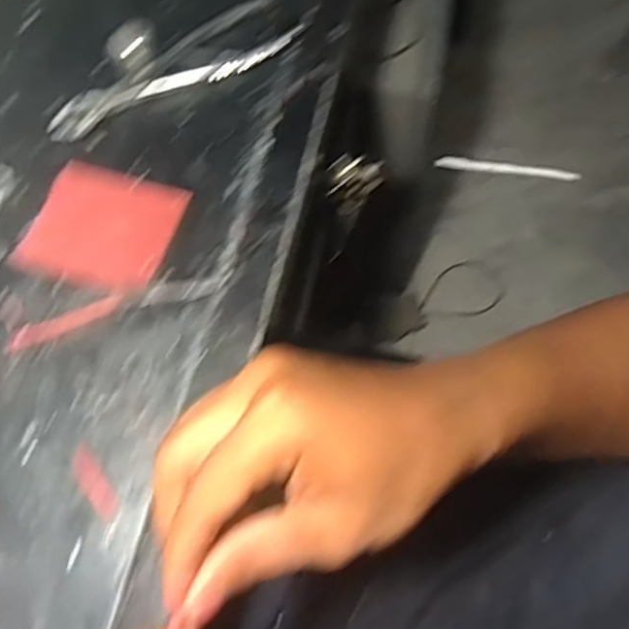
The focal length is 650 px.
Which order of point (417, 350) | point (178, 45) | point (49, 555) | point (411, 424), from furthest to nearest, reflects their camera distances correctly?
point (417, 350), point (178, 45), point (49, 555), point (411, 424)

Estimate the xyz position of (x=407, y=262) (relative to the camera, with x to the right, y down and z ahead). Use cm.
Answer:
(17.1, -9.7, 120.0)

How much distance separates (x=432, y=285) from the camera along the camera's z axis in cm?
119.7

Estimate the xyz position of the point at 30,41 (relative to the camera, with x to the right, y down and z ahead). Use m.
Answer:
(-0.233, -0.224, 0.515)

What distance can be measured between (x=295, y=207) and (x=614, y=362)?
0.23m

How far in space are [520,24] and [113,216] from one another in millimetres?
1151

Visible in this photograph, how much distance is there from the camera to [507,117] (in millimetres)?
1363

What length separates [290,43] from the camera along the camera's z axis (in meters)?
0.49

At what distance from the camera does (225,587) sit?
0.877 feet

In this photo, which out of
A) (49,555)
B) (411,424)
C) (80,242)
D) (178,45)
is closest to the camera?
(411,424)

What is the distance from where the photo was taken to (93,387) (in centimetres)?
41.2

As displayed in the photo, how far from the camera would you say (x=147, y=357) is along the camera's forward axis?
418 millimetres

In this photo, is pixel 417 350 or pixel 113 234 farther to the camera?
pixel 417 350

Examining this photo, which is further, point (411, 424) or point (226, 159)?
point (226, 159)

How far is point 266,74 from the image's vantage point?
0.49 m

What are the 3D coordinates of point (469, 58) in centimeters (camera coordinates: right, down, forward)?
(32.2, -53.2, 131.5)

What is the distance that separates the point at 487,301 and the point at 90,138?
86.9cm

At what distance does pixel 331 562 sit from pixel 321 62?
14.61 inches

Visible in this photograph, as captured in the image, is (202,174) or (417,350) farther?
(417,350)

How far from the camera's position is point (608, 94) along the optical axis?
1.28 metres

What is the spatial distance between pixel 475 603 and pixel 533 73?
1.21 metres

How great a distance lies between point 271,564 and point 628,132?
131.4cm

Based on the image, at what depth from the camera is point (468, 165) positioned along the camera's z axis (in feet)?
4.33
